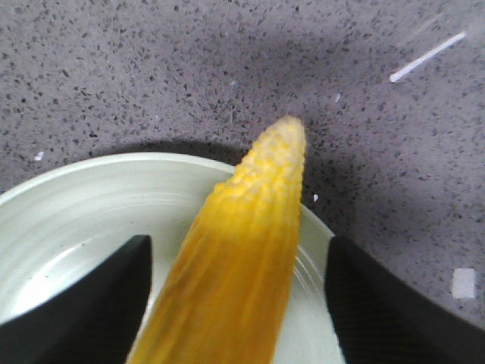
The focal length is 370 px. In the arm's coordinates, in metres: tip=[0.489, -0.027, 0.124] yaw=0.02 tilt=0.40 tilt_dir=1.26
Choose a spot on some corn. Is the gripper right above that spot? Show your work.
Corn: pixel (217, 312)
Going straight down, the gripper lands at: (243, 263)
Offset right in the picture ≈ -0.009 m
Offset up in the picture ≈ -0.011 m
Picture right, in the arm's axes = (cos(yaw), sin(yaw)) = (cos(0.02), sin(0.02)) = (1.000, 0.020)
Picture up, in the arm's axes = (-sin(yaw), cos(yaw)) = (-0.020, 1.000)
Move = offset right × picture right + offset up × picture up = -0.009 × (1.000, 0.020) + (-0.011) × (-0.020, 1.000) = (-0.009, -0.011) m
New position = tip + move = (0.489, -0.027) + (-0.009, -0.011) = (0.480, -0.038) m
Distance to move = √((-0.009)² + (-0.011)²) = 0.014 m
Lined up (within 0.02 m)? 0.014 < 0.02, so yes
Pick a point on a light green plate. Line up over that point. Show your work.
Light green plate: pixel (66, 218)
Going straight down, the gripper lands at: (243, 263)
Offset right in the picture ≈ -0.067 m
Offset up in the picture ≈ 0.009 m
Picture right, in the arm's axes = (cos(yaw), sin(yaw)) = (cos(0.02), sin(0.02)) = (1.000, 0.020)
Picture up, in the arm's axes = (-sin(yaw), cos(yaw)) = (-0.020, 1.000)
Move = offset right × picture right + offset up × picture up = -0.067 × (1.000, 0.020) + 0.009 × (-0.020, 1.000) = (-0.067, 0.008) m
New position = tip + move = (0.489, -0.027) + (-0.067, 0.008) = (0.422, -0.019) m
Distance to move = √((-0.067)² + 0.008²) = 0.067 m
Already lined up (within 0.02 m)? 0.067 ≥ 0.02, so no
